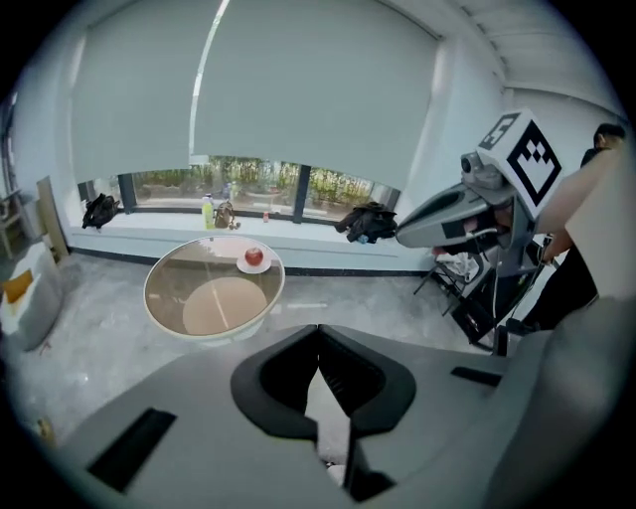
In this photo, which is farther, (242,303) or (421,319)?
(421,319)

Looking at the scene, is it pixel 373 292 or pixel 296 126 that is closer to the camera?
pixel 296 126

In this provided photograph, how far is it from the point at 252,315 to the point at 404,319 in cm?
127.4

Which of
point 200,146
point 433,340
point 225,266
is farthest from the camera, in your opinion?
point 433,340

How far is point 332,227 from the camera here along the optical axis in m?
1.425

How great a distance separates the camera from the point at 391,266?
5.165 ft

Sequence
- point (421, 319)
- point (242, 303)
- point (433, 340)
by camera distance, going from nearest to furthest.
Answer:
point (242, 303)
point (433, 340)
point (421, 319)

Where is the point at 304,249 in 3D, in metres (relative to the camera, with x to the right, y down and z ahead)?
(-0.113, -0.040, 1.194)

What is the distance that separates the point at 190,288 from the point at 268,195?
102.2 centimetres

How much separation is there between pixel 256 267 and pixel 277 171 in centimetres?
94.2

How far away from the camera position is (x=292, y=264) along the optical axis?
4.189 feet

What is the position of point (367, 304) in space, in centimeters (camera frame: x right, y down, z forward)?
(42.5, 44.6, 124.5)

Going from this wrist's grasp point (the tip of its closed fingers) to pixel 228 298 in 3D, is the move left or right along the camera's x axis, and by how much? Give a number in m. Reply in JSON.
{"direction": "left", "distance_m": 0.359}

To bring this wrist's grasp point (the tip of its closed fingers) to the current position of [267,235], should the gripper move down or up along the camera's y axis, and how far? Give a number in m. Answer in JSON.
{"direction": "up", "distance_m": 0.192}

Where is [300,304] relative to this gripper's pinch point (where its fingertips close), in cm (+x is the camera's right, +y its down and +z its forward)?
(-14.7, 33.7, 100.2)

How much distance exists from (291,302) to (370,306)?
67.2 cm

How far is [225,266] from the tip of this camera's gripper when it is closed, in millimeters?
720

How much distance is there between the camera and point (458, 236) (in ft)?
0.386

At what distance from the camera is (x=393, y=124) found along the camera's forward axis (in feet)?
3.033

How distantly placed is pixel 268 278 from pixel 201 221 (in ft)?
2.955

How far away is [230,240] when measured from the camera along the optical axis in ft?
2.679

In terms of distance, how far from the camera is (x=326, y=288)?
1.310m

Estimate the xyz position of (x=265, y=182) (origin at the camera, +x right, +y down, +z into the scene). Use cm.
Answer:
(-46.7, -63.3, 121.2)

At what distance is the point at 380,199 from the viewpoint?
5.153 ft

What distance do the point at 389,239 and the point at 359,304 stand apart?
2.298ft

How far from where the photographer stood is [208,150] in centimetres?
80.0

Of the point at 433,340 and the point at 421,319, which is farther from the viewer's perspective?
the point at 421,319
